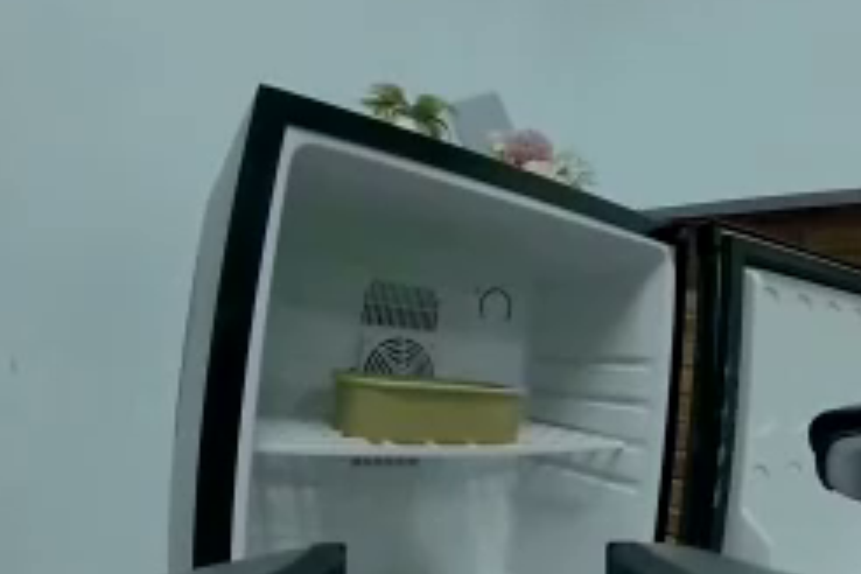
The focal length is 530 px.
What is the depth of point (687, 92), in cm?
99.5
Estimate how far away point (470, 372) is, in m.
0.608
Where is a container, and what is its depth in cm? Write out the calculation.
Pixel: (428, 414)
Edges: (335, 405), (524, 421)
Apparent span = √((524 - 335)² + (421 - 405)²) = 190 px
Physical span ≈ 15.6 cm
Depth = focal length × physical span / apparent span = 530 × 15.6 / 190 = 43.5 cm
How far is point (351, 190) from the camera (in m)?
0.393
